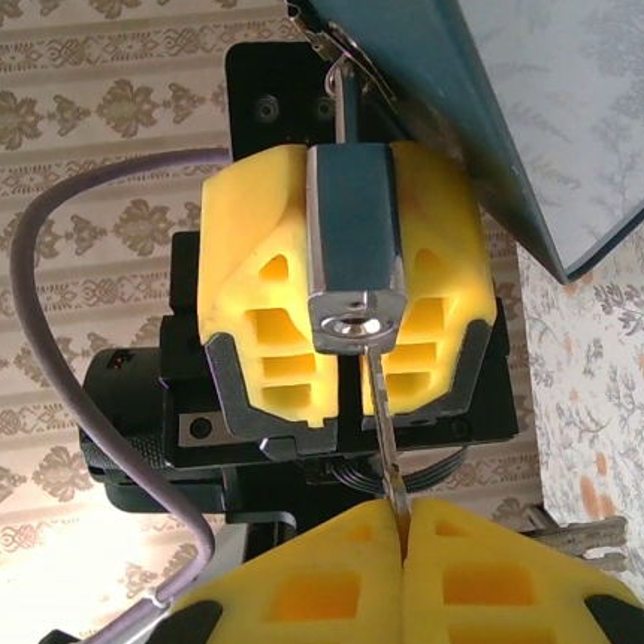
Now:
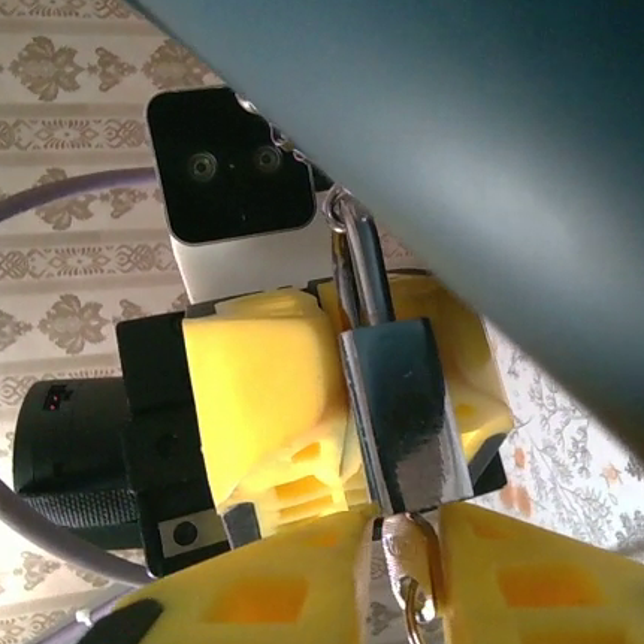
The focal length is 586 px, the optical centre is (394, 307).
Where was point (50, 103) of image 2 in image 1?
[131, 140]
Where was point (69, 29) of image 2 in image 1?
[145, 69]
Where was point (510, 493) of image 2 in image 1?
[594, 503]
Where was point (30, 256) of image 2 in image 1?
[119, 282]
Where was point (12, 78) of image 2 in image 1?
[98, 120]
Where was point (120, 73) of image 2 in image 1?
[191, 105]
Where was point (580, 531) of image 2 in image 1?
out of view
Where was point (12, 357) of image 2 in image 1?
hidden
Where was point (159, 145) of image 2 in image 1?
moved
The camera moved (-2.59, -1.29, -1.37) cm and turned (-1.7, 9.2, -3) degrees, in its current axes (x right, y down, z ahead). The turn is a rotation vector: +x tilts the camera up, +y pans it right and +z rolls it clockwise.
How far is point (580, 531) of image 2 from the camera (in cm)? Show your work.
Match in image 1: out of view, so can't triangulate
Depth ≈ 42.5 cm
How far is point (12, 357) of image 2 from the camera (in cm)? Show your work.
Match in image 1: hidden, so can't triangulate
Depth ≈ 65.3 cm
